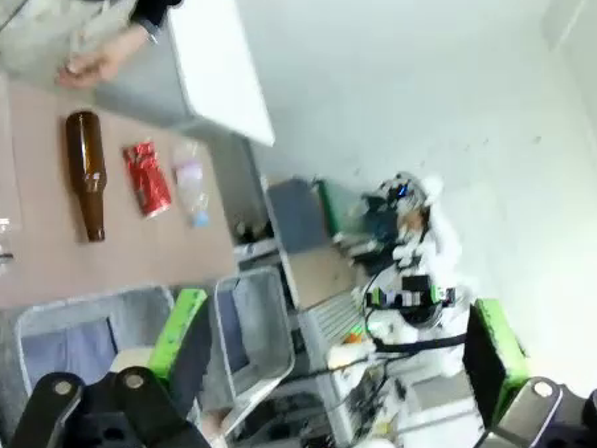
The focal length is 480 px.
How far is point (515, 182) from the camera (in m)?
3.481
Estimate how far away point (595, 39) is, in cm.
269.7
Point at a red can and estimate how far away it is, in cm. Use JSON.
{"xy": [147, 180], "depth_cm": 79.1}
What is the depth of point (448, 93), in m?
3.627
